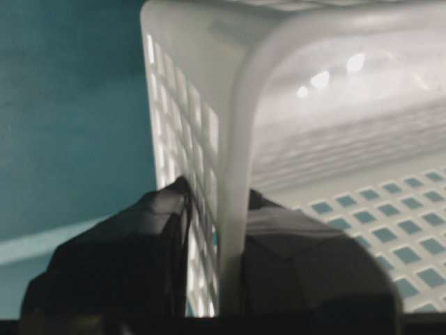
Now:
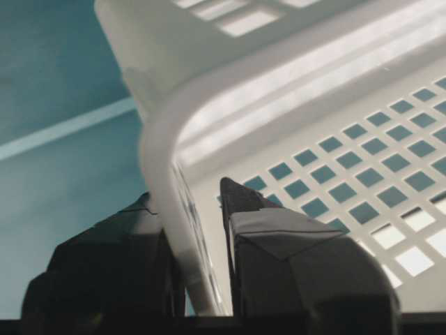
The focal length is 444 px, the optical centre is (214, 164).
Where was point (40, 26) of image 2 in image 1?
[34, 52]
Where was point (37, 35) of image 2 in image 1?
[23, 70]
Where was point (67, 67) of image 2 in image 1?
[70, 136]
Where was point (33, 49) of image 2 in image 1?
[10, 94]
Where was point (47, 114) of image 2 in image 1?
[10, 215]
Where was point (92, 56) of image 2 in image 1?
[120, 123]
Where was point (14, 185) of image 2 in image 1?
out of view
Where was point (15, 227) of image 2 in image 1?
out of view
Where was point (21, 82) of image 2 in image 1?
out of view
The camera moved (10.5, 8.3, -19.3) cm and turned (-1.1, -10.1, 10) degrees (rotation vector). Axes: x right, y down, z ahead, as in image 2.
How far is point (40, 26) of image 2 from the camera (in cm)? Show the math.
In image 1: (34, 52)
Lens distortion: small
With the camera's turn undone = (34, 52) rotated by (1.1, 10.1, -10) degrees = (103, 74)
Disparity in x = 103 - 40 = 63 px
Pixels from centre = 103 - 214 = -111 px
Depth = (focal length × move right - pixels from centre × move ahead) / disparity = (444 × 10.5 - (-111) × (-19.3)) / 63 = (4662 - 2142.3) / 63 = 2519.7 / 63 = 40.0 cm
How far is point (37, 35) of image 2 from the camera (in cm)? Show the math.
In image 1: (23, 70)
Lens distortion: small
With the camera's turn undone = (23, 70) rotated by (1.1, 10.1, -10) degrees = (96, 93)
Disparity in x = 96 - 37 = 59 px
Pixels from centre = 96 - 214 = -118 px
Depth = (focal length × move right - pixels from centre × move ahead) / disparity = (444 × 10.5 - (-118) × (-19.3)) / 59 = (4662 - 2277.4) / 59 = 2384.6 / 59 = 40.4 cm
